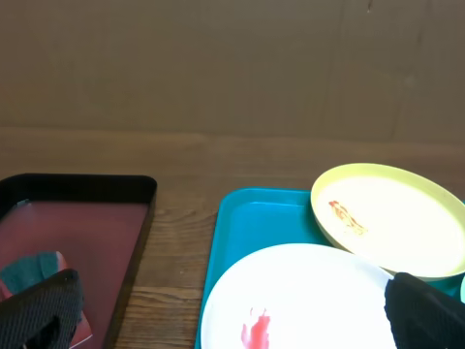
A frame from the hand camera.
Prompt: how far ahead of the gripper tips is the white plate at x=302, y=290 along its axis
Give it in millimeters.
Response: 143 mm.

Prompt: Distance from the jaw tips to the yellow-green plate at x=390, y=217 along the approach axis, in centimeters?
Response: 25.5 cm.

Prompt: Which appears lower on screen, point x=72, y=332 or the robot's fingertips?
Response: Point x=72, y=332.

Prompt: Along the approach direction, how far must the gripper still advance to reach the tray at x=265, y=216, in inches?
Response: 10.3 in.

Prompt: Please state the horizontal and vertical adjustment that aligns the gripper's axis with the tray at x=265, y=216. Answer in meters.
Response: 0.038 m to the right and 0.147 m down.

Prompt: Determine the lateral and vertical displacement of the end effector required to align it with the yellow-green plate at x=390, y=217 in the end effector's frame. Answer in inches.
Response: 7.6 in to the right and 5.7 in down.

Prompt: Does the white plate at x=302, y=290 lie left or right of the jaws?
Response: Right.

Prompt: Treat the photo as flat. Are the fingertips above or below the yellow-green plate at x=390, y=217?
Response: Below.

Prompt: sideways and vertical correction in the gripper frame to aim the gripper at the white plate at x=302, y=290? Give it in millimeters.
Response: 62 mm to the right and 150 mm down.

